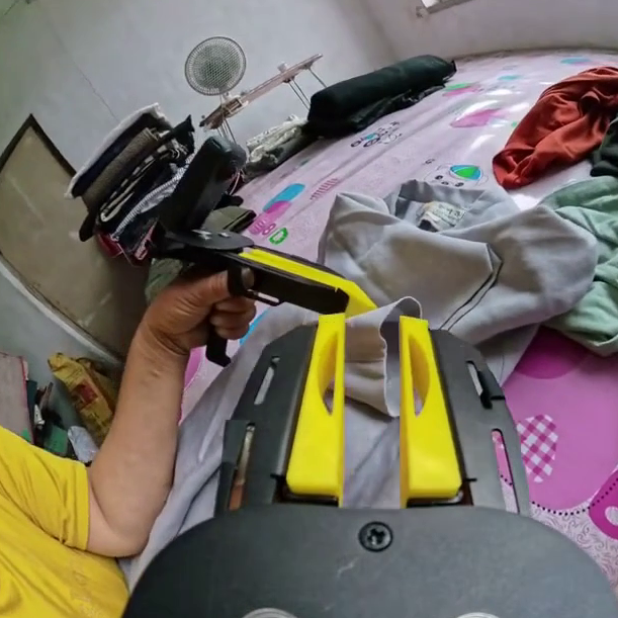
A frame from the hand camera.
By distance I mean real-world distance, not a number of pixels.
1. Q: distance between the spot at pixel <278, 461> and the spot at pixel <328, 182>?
0.594 m
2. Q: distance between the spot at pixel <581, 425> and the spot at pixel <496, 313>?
0.089 m
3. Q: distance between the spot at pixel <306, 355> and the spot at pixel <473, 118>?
0.626 m
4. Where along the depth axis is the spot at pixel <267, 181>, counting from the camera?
0.935 m
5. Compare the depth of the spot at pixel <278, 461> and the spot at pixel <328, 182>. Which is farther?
the spot at pixel <328, 182>
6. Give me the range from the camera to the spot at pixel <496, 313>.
0.145 m
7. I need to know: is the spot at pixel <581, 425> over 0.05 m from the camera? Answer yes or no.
yes
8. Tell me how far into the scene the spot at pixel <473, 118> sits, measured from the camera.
0.441 m
